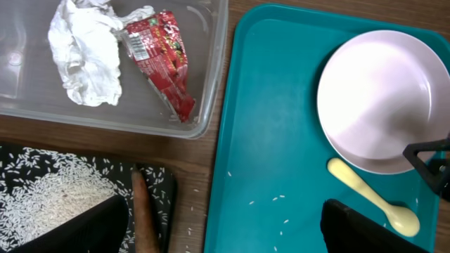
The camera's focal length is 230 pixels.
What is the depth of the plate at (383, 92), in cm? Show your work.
Physical span ≈ 18.7 cm
Edges: (383, 30), (383, 173)
Apparent span = 173 − 30 = 143 px
Depth = focal length × physical span / apparent span = 230 × 18.7 / 143 = 30.1 cm
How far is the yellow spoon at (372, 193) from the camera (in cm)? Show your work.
Physical span ≈ 15.4 cm
Edges: (332, 158), (417, 232)
Apparent span = √((417 − 332)² + (232 − 158)²) = 113 px
Depth = focal length × physical span / apparent span = 230 × 15.4 / 113 = 31.3 cm
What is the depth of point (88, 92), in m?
0.27
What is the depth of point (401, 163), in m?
0.30
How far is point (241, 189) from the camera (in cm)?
30.0
